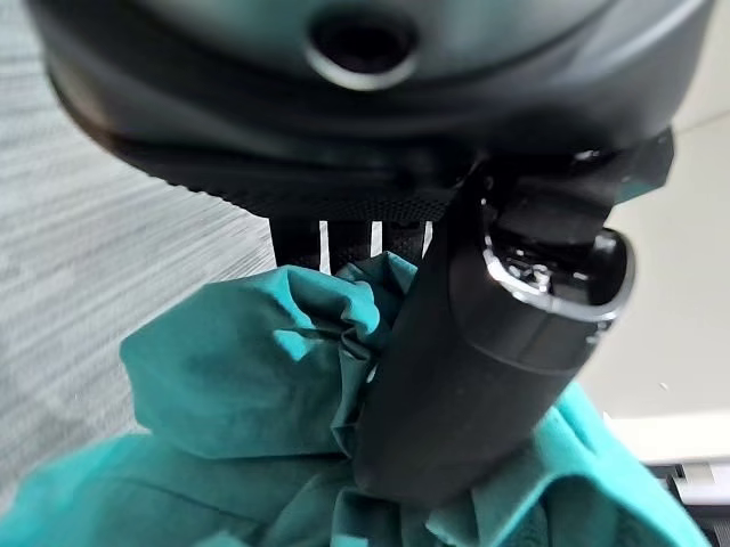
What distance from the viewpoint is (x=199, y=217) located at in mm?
666

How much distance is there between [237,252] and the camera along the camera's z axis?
0.708 metres

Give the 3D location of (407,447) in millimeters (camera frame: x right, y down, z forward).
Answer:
(6, 34, 73)

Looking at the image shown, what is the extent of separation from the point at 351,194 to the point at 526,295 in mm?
41

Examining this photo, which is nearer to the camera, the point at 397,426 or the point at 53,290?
the point at 397,426

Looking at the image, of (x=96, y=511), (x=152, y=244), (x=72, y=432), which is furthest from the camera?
(x=152, y=244)

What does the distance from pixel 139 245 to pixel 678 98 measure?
2.252ft

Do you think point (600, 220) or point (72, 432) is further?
point (72, 432)

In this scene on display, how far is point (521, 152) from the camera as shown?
57 millimetres

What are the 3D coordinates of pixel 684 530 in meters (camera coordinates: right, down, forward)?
(0.062, 0.049, 0.068)

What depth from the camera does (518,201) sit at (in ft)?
0.198

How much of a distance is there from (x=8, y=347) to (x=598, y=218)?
0.632 m

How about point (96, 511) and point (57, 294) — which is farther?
point (57, 294)

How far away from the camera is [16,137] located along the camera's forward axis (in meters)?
0.491

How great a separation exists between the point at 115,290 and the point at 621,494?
65.0 cm

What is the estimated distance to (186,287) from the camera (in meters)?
0.610

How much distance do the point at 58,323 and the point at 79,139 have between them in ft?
0.985

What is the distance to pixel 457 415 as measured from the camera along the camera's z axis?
0.066 metres

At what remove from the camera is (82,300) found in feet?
1.633

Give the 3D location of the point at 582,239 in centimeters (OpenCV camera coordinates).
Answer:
(3.6, -0.8, 6.2)

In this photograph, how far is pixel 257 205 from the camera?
0.259ft

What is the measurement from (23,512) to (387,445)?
13.7 cm

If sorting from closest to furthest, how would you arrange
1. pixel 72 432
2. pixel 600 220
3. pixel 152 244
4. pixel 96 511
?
pixel 600 220
pixel 96 511
pixel 72 432
pixel 152 244
